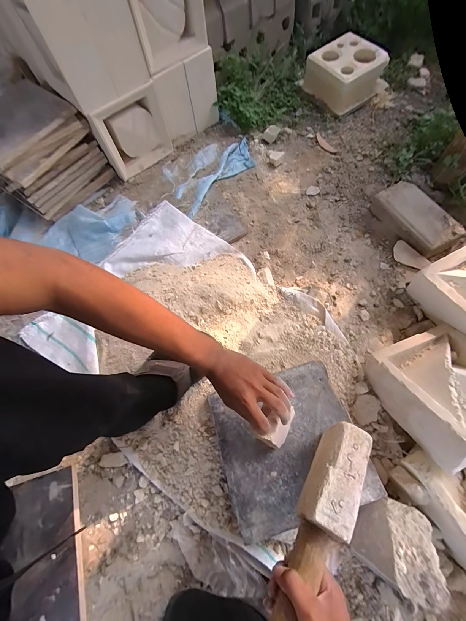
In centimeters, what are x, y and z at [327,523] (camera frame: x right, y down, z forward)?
(11.6, 26.1, 31.7)

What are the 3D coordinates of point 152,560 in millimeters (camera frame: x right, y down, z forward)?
(-149, 464, 480)

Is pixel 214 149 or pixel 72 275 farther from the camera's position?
pixel 214 149

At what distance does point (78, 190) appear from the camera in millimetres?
792

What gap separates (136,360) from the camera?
577 millimetres

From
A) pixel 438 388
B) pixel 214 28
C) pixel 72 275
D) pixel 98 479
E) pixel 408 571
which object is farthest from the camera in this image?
pixel 214 28

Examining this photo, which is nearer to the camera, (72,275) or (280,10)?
(72,275)

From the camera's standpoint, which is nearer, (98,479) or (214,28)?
(98,479)

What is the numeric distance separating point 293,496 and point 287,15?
1473 millimetres

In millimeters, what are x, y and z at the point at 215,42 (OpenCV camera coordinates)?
(-55, -845, 816)

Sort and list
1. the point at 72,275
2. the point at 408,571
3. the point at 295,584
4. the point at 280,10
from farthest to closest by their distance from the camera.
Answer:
1. the point at 280,10
2. the point at 408,571
3. the point at 295,584
4. the point at 72,275

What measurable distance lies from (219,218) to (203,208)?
0.204 feet

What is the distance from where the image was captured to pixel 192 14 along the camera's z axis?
72.6 centimetres

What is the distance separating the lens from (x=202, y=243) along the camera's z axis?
739mm

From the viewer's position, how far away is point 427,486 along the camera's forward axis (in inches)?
16.67

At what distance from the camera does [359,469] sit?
352 mm

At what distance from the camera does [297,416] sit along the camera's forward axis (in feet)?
1.600

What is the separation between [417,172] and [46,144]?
103.4cm

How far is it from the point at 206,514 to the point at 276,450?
0.569ft

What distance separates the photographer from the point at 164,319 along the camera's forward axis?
345mm

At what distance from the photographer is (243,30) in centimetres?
87.9

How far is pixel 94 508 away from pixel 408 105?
5.042ft

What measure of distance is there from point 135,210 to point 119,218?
5.3cm
